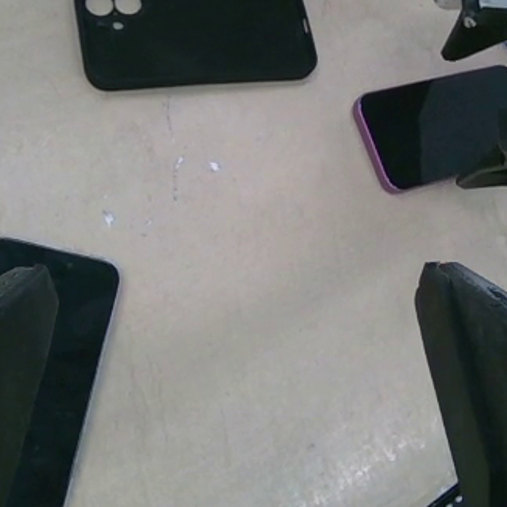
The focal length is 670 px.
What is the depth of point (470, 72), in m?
0.49
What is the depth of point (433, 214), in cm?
44.4
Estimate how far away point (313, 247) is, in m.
0.41
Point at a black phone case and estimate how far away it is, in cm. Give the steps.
Location: (216, 31)
Endpoints: (79, 33), (307, 20)
Size in pixels = sqrt((307 - 79)**2 + (33 - 20)**2) = 228 px
Physical size ~ 15.1 cm
Depth = focal length * physical size / size in pixels = 670 * 15.1 / 228 = 44.4 cm
